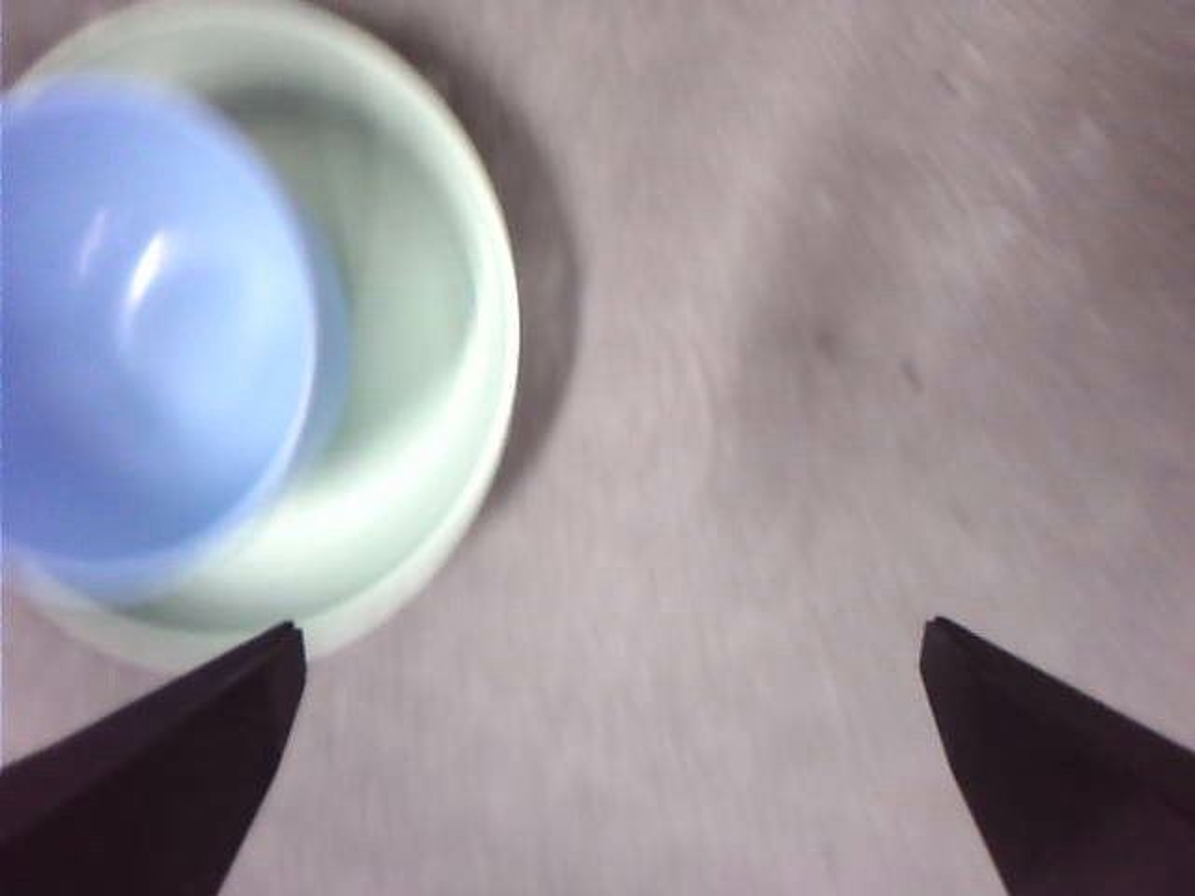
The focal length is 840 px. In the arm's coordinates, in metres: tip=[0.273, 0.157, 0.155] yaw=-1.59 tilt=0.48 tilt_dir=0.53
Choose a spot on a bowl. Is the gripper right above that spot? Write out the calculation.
Bowl: pixel (140, 318)
Where the gripper would land: (727, 561)
Offset right in the image: about -0.185 m
Offset up in the image: about 0.072 m
Image right, in the arm's axes = (cos(yaw), sin(yaw)) = (cos(-1.59), sin(-1.59)) = (-0.019, -1.000)
Image up, in the arm's axes = (-sin(yaw), cos(yaw)) = (1.000, -0.019)
Move = offset right * image right + offset up * image up = -0.185 * (-0.019, -1.000) + 0.072 * (1.000, -0.019) = (0.076, 0.184) m
New position = tip + move = (0.273, 0.157) + (0.076, 0.184) = (0.349, 0.341) m
Length of the move = sqrt(0.076^2 + 0.184^2) = 0.199 m
Lined up (within 0.02 m)? 0.199 >= 0.02, so no
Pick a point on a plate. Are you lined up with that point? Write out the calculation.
Plate: pixel (419, 372)
Where the gripper would land: (727, 561)
Offset right in the image: about -0.093 m
Offset up in the image: about 0.056 m
Image right, in the arm's axes = (cos(yaw), sin(yaw)) = (cos(-1.59), sin(-1.59)) = (-0.019, -1.000)
Image up, in the arm's axes = (-sin(yaw), cos(yaw)) = (1.000, -0.019)
Move = offset right * image right + offset up * image up = -0.093 * (-0.019, -1.000) + 0.056 * (1.000, -0.019) = (0.058, 0.092) m
New position = tip + move = (0.273, 0.157) + (0.058, 0.092) = (0.331, 0.249) m
Length of the move = sqrt(0.058^2 + 0.092^2) = 0.109 m
Lined up (within 0.02 m)? 0.109 >= 0.02, so no
